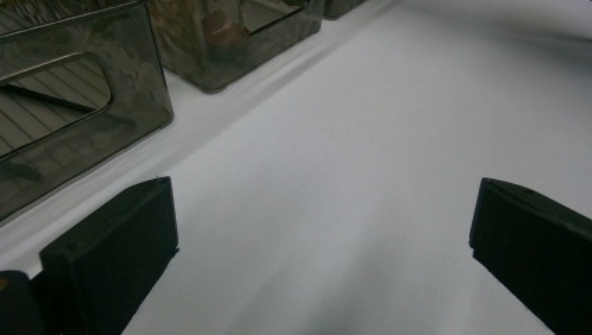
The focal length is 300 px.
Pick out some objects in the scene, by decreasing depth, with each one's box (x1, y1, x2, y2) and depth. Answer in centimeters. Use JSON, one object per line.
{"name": "transparent gray plastic bin", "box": [0, 0, 173, 223], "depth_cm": 22.0}
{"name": "transparent gray plastic bin", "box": [149, 0, 324, 92], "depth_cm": 19.8}

